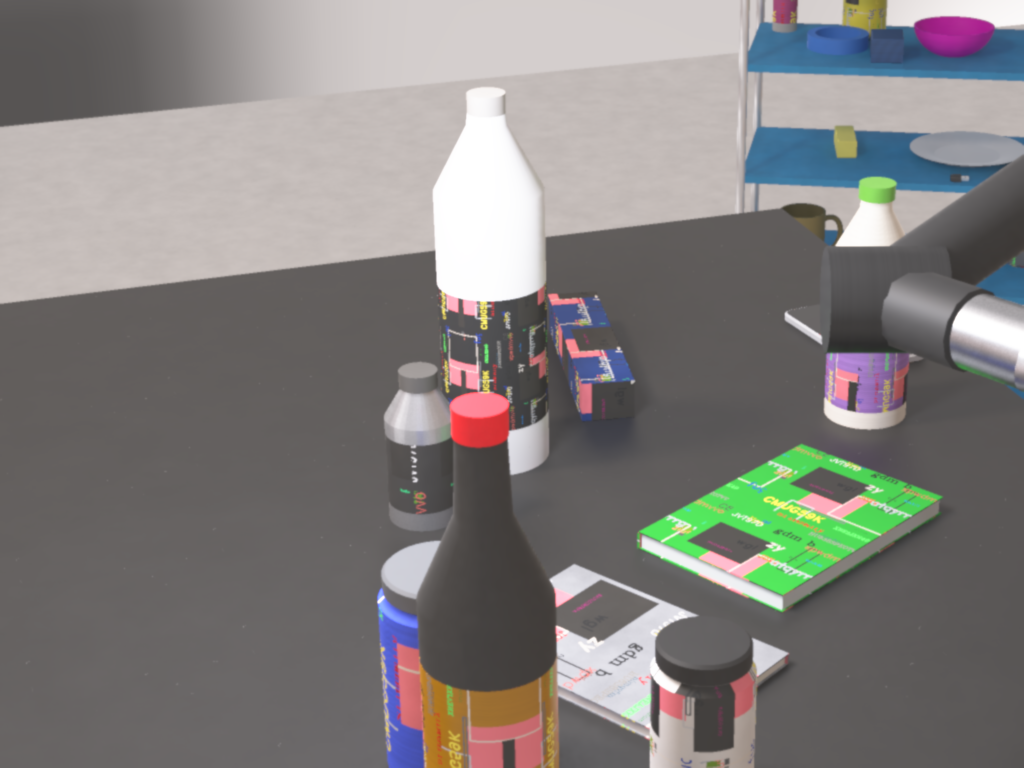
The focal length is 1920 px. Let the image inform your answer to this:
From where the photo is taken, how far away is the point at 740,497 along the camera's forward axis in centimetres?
150.0

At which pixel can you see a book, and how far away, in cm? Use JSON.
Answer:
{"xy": [790, 526], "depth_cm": 145.5}

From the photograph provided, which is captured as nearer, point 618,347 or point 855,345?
point 855,345

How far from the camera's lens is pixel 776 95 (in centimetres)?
569.8

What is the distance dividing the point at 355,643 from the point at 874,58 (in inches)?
79.79

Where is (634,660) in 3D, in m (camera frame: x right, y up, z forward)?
(0.083, -0.188, 1.303)

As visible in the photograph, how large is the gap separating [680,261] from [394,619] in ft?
3.09

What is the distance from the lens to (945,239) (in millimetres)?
1176

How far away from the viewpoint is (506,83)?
588.6cm

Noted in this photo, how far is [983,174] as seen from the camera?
3185 mm

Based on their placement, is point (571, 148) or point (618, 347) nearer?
point (618, 347)

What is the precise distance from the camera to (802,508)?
58.30 inches

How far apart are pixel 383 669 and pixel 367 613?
21.3 centimetres

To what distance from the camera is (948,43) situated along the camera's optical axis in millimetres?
3096

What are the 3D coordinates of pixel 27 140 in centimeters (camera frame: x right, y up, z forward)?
(-138.0, 69.4, 546.7)

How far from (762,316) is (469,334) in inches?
17.37

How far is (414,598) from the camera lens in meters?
1.13

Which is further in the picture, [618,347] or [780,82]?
[780,82]
